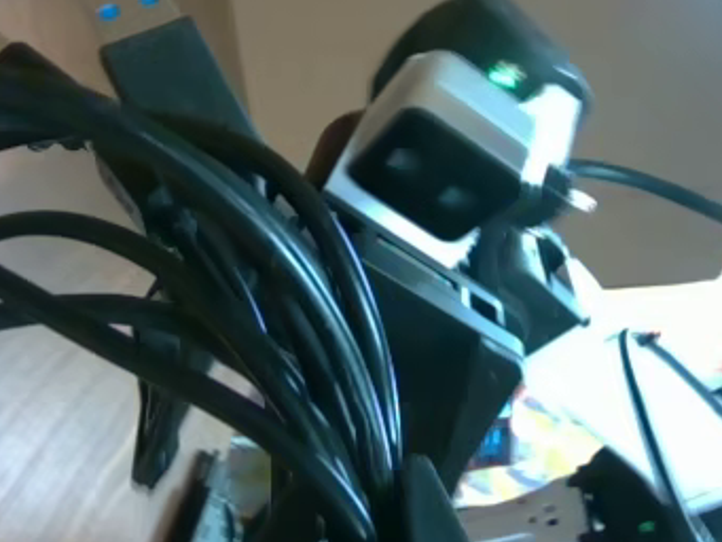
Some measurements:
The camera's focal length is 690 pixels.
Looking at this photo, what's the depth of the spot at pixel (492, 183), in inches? 6.8 inches
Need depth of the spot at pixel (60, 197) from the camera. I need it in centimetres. 45.0 centimetres
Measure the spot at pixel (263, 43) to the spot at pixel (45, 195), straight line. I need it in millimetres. 502 millimetres
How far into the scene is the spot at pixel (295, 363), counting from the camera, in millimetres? 94 millimetres
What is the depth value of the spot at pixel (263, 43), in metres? 0.866 metres
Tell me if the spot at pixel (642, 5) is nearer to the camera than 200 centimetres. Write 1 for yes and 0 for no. 1
